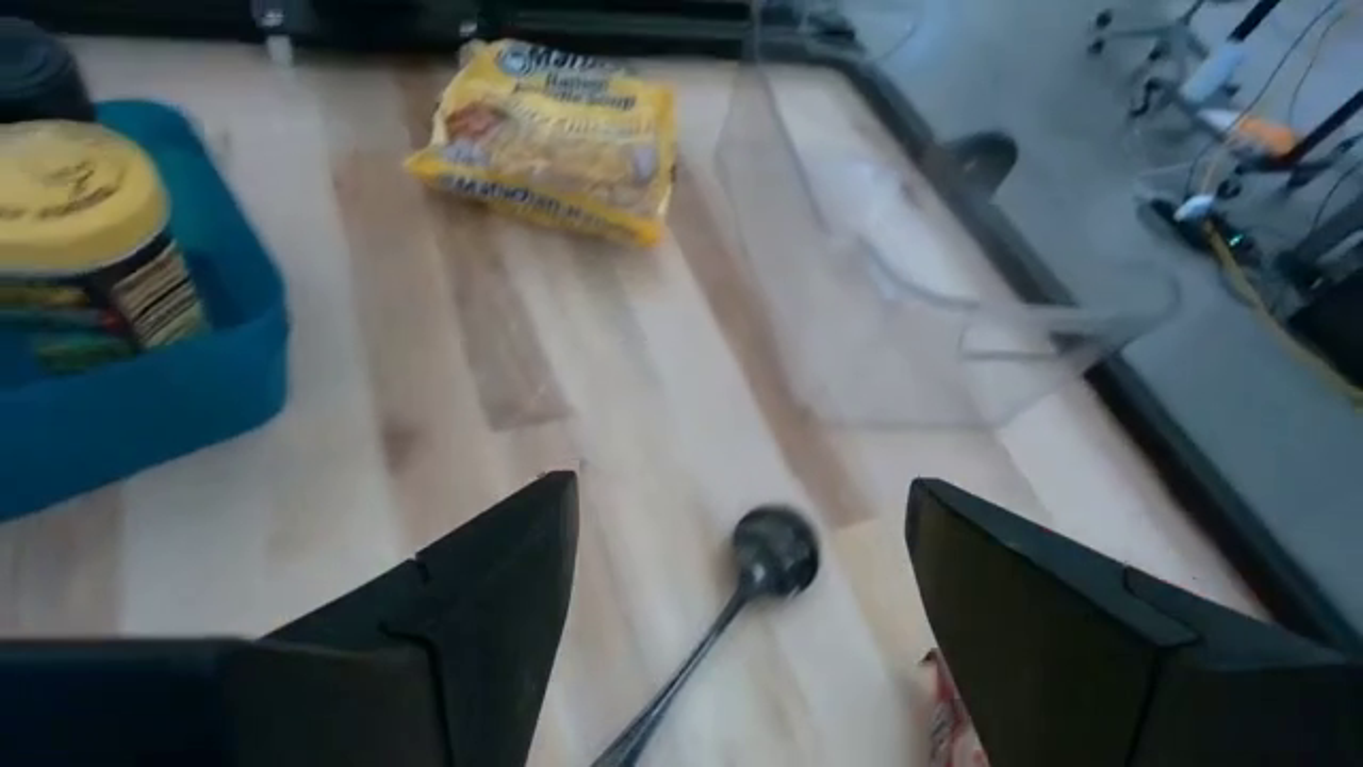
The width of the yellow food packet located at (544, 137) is 13.0 centimetres.
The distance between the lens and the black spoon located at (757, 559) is 28.7 centimetres.
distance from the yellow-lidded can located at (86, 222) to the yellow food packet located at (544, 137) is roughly 21.6 centimetres
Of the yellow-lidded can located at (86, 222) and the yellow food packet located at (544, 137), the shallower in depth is the yellow-lidded can.
